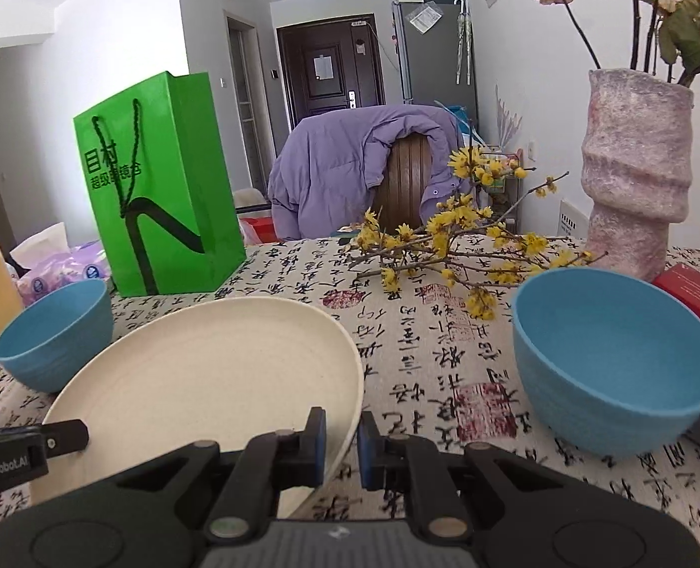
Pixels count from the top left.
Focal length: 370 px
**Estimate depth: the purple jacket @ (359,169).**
approx. 39.2 inches

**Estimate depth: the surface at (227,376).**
approx. 7.8 inches

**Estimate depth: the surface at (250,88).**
approx. 135.6 inches

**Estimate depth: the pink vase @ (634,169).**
approx. 10.6 inches

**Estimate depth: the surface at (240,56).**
approx. 124.8 inches

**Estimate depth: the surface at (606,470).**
approx. 6.4 inches

